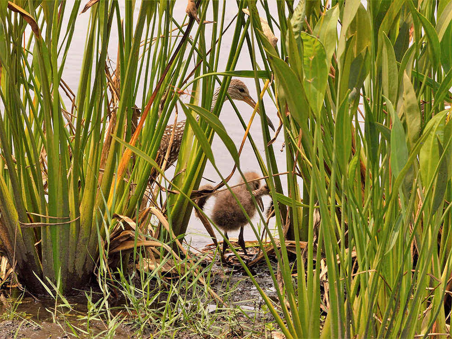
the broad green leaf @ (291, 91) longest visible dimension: 23 cm
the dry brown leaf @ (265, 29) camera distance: 150 cm
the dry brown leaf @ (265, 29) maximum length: 10 cm
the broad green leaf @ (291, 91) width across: 5 cm
